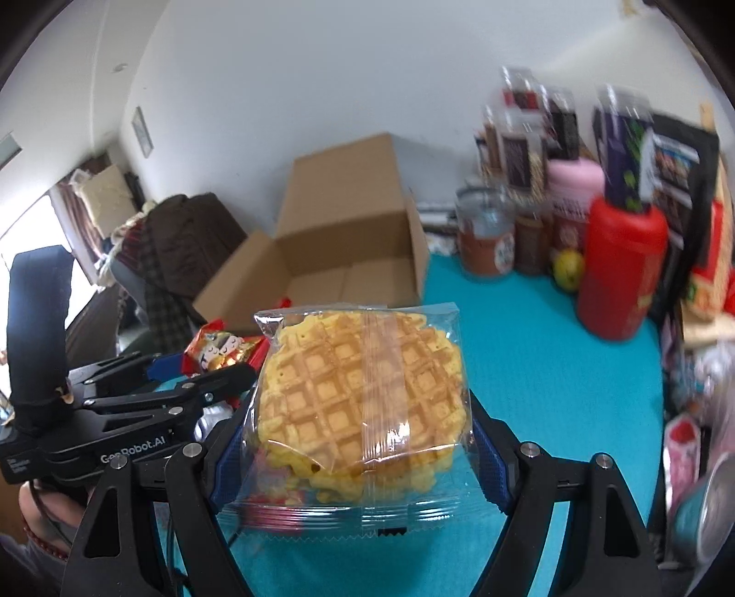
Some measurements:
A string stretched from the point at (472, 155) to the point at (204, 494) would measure 59 cm.
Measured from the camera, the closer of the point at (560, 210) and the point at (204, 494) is the point at (204, 494).
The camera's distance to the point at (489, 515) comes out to 16 cm.
